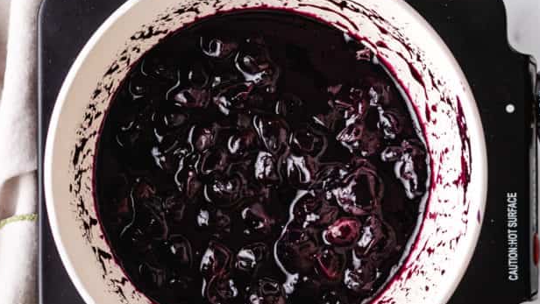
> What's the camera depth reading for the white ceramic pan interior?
Around 63.1 cm.
